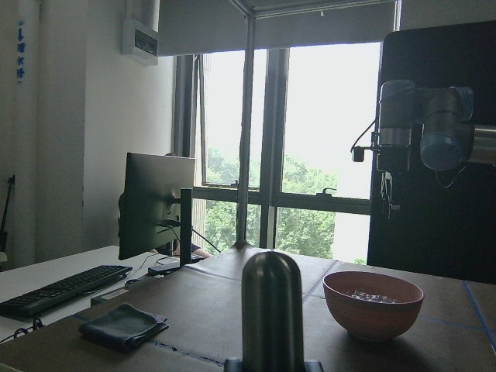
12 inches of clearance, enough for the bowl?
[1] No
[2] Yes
2
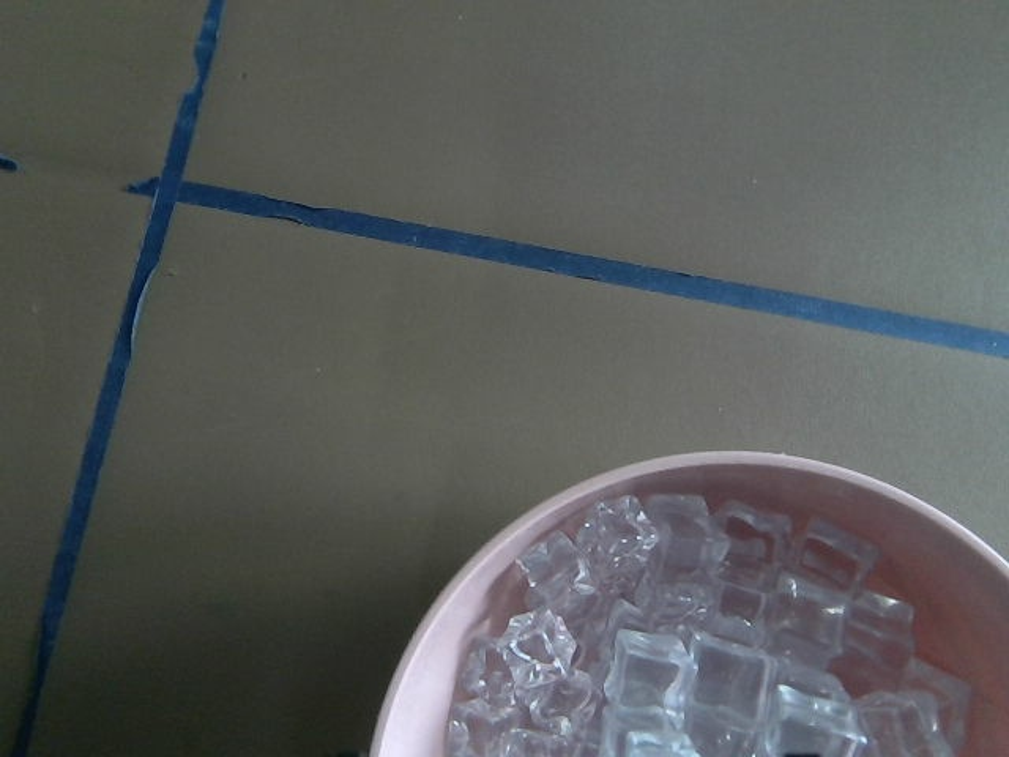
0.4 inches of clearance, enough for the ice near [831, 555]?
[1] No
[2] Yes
1
